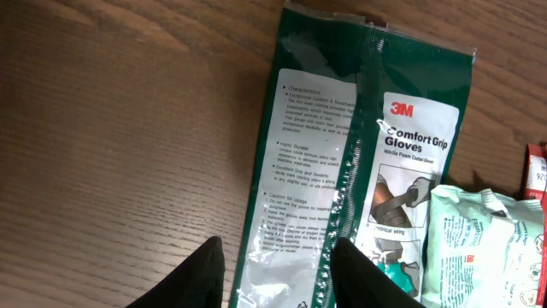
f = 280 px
The pale pouch at pixel (483, 248) is positioned to the gripper's right.
Moving straight along its axis, the tool tip reaches the level of the pale pouch at pixel (483, 248) after 7 cm.
